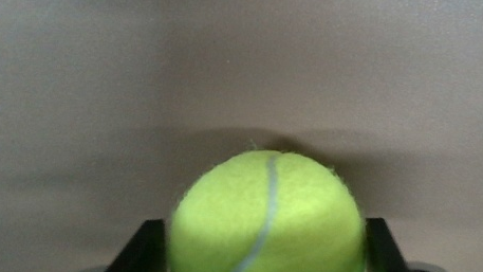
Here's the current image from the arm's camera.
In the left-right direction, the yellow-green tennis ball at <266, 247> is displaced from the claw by 0.3 cm to the right.
